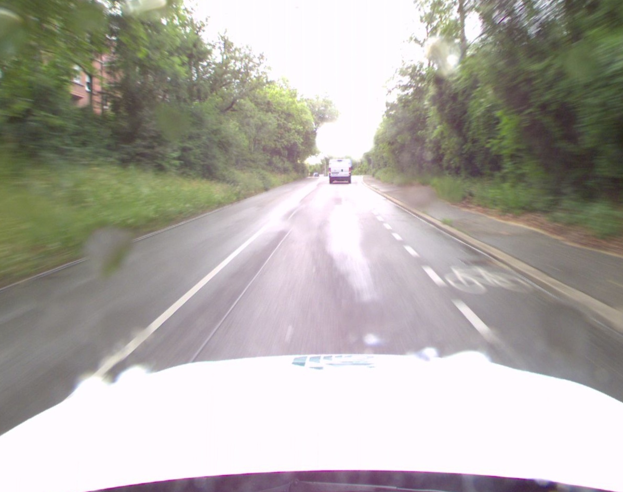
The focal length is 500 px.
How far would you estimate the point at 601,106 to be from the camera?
27.6 feet

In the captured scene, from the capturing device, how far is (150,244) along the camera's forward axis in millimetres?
11842

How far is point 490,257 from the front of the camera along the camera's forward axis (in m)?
8.04

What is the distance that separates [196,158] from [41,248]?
16.4 m

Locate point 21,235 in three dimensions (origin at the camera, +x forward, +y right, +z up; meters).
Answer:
(9.67, -5.41, 0.25)

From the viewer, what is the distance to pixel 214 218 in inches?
696

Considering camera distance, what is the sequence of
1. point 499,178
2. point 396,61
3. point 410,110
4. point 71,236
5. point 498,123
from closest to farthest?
point 71,236
point 498,123
point 499,178
point 396,61
point 410,110

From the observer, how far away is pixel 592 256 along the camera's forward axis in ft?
23.7

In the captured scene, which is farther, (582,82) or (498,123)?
(498,123)

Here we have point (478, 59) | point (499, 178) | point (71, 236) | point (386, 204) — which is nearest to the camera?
point (478, 59)

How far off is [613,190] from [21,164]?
49.1 feet

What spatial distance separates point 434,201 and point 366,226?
7245 millimetres

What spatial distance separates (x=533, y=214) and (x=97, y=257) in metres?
9.49

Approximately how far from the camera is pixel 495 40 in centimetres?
998

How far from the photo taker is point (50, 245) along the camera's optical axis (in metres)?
10.1

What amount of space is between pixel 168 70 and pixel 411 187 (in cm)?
1440

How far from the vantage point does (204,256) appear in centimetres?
930

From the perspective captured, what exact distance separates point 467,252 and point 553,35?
469 cm

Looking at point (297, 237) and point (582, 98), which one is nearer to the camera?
point (582, 98)

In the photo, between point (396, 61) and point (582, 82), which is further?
point (396, 61)

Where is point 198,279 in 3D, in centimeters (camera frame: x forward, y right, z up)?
(716, -155, -42)

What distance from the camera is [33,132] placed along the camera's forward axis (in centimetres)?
1534

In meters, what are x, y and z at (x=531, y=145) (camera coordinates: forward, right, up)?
(11.98, 5.40, 2.45)
